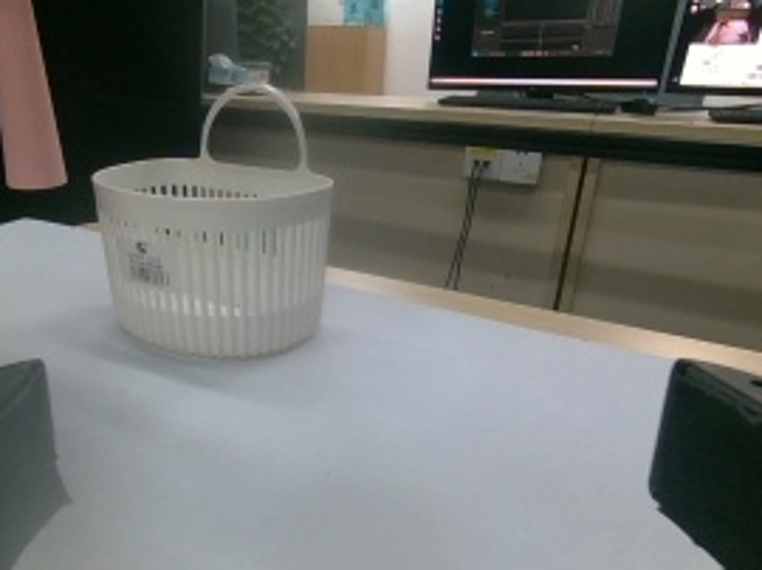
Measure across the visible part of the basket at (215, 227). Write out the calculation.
True size ≈ 13.9 cm
Edges: (106, 245), (328, 207)
Apparent size = sqrt((328 - 106)^2 + (245 - 207)^2) = 225 px
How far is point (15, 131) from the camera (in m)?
0.30
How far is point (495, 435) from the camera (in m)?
0.31
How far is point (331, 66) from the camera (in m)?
4.41
